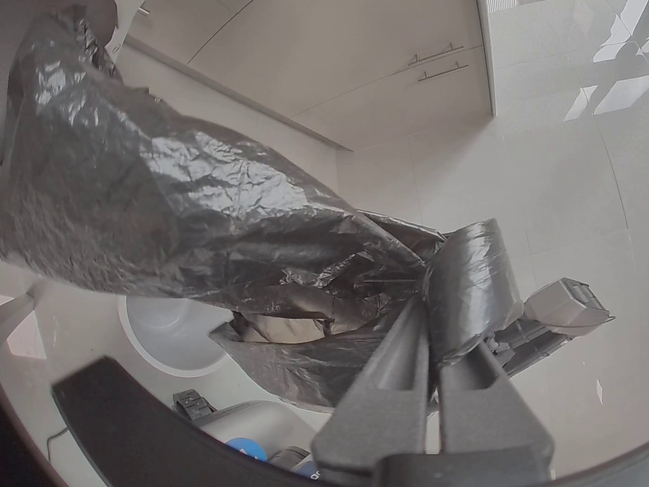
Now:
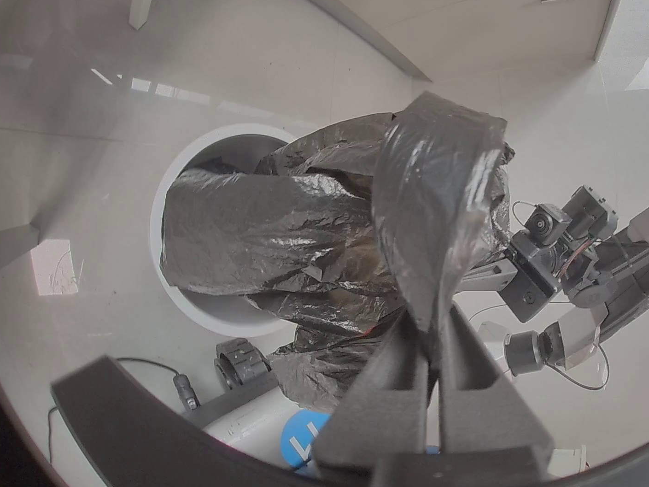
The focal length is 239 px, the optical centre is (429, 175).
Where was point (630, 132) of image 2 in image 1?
[532, 175]
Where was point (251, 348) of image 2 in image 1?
[198, 396]
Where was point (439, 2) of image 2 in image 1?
[334, 93]
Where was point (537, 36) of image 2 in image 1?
[431, 105]
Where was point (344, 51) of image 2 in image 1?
[264, 137]
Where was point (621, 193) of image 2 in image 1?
[530, 231]
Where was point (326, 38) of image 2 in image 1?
[246, 128]
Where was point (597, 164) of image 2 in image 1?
[504, 210]
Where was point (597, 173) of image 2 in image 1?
[505, 218]
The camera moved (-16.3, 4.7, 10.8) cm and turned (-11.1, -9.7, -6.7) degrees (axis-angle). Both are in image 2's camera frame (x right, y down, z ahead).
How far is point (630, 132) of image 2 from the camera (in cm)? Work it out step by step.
Match in image 1: (532, 175)
Lens distortion: too large to triangulate
Depth ~ 67.5 cm
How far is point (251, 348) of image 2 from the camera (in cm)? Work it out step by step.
Match in image 1: (198, 396)
Lens distortion: too large to triangulate
Depth ~ 28.3 cm
